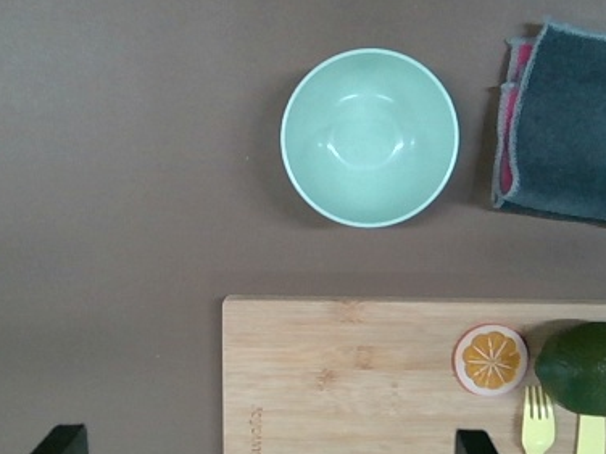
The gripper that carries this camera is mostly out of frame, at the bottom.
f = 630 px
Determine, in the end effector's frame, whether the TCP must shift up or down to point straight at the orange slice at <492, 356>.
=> Down.
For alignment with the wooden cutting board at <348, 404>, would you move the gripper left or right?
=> Right.
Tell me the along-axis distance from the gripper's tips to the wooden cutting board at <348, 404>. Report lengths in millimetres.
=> 313 millimetres.
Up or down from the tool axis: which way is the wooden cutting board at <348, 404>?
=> Down.
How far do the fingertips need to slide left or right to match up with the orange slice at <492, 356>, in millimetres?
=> Right by 148 millimetres.
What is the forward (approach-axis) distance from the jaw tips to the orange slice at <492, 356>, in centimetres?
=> 30.7 centimetres.
